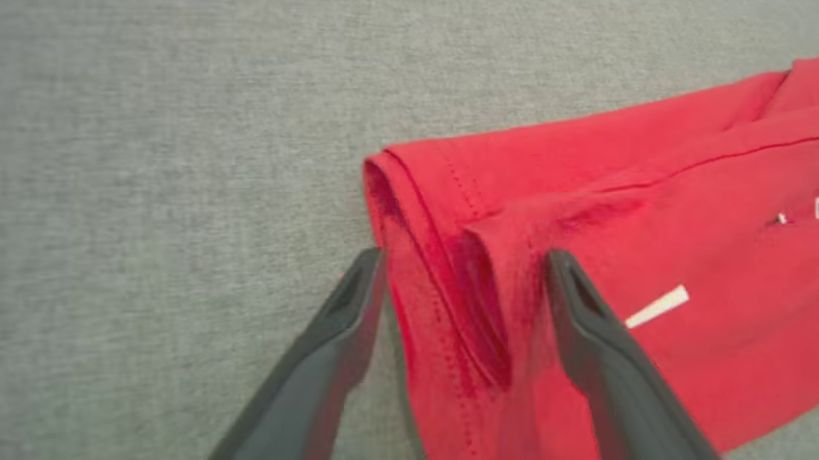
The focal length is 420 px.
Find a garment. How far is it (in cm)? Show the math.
Pixel: (766, 209)
Opposite edges: (673, 98), (744, 441)
Size in pixels = √((744 − 673)² + (441 − 98)²) = 350 px
Physical size ≈ 13.5 cm
Depth = focal length × physical size / size in pixels = 420 × 13.5 / 350 = 16.2 cm
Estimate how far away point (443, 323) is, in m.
0.12
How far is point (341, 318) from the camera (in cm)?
8.0
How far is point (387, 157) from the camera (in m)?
0.12
